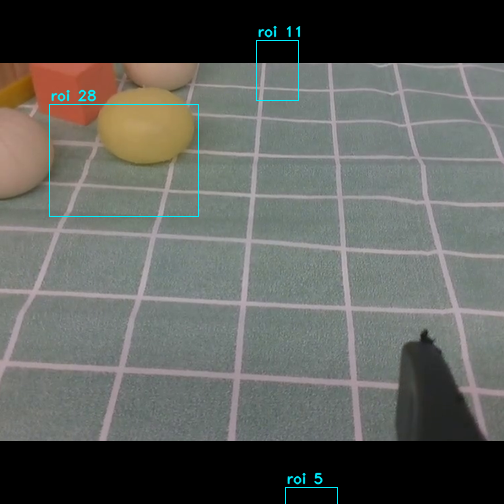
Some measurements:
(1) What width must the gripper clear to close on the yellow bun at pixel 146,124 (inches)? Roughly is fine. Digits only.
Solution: 2
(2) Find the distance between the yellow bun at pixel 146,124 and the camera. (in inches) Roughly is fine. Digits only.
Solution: 13
